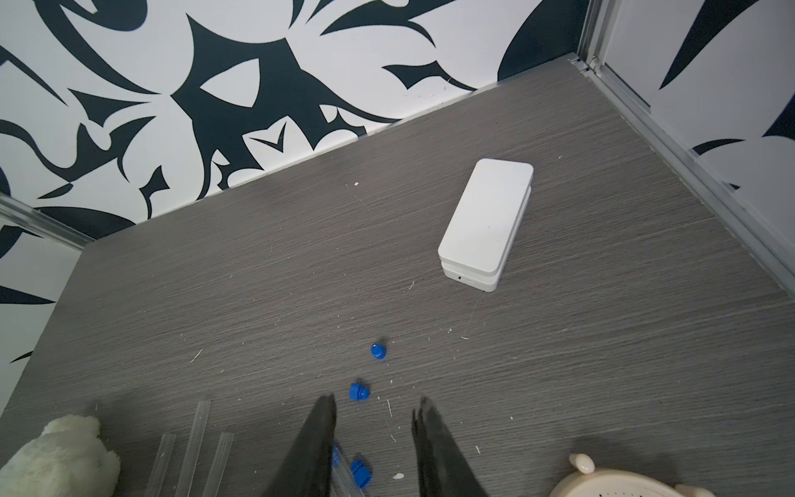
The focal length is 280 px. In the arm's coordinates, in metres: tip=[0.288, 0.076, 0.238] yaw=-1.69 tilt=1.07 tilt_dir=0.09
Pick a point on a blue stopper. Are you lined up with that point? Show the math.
Blue stopper: at (362, 477)
Going straight down, the gripper lands at: (466, 431)
Offset right in the image ≈ -0.103 m
Offset up in the image ≈ -0.037 m
Image right, in the arm's axes = (cos(yaw), sin(yaw)) = (cos(-1.69), sin(-1.69)) = (-0.119, -0.993)
Image up, in the arm's axes = (-sin(yaw), cos(yaw)) = (0.993, -0.119)
Move = offset right * image right + offset up * image up = -0.103 * (-0.119, -0.993) + (-0.037) * (0.993, -0.119) = (-0.024, 0.107) m
Goal = tip + move = (0.288, 0.076) + (-0.024, 0.107) = (0.264, 0.183) m
Distance to move = sqrt((-0.024)^2 + 0.107^2) = 0.110 m
Lined up (within 0.02 m)? 0.110 >= 0.02, so no
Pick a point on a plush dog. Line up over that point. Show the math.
Plush dog: at (64, 464)
Going straight down, the gripper lands at: (466, 431)
Offset right in the image ≈ -0.425 m
Offset up in the image ≈ -0.032 m
Image right, in the arm's axes = (cos(yaw), sin(yaw)) = (cos(-1.69), sin(-1.69)) = (-0.119, -0.993)
Image up, in the arm's axes = (-sin(yaw), cos(yaw)) = (0.993, -0.119)
Move = offset right * image right + offset up * image up = -0.425 * (-0.119, -0.993) + (-0.032) * (0.993, -0.119) = (0.019, 0.426) m
Goal = tip + move = (0.288, 0.076) + (0.019, 0.426) = (0.307, 0.502) m
Distance to move = sqrt(0.019^2 + 0.426^2) = 0.426 m
Already lined up (within 0.02 m)? 0.426 >= 0.02, so no
